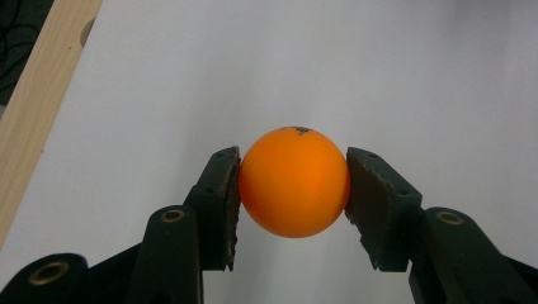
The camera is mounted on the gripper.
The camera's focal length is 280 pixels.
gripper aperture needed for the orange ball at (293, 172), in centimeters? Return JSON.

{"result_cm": 3.4}

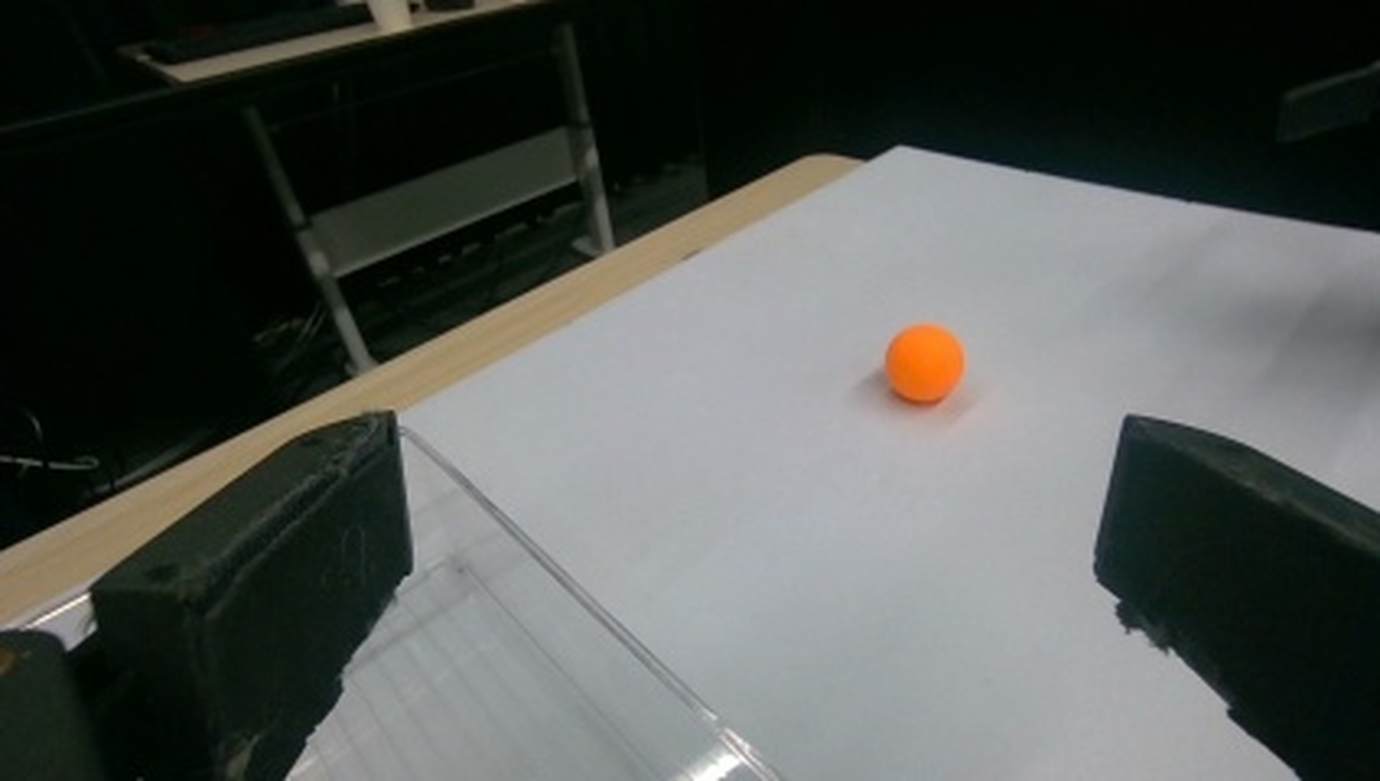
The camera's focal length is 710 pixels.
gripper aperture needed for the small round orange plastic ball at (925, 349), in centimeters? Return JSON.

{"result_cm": 3.7}

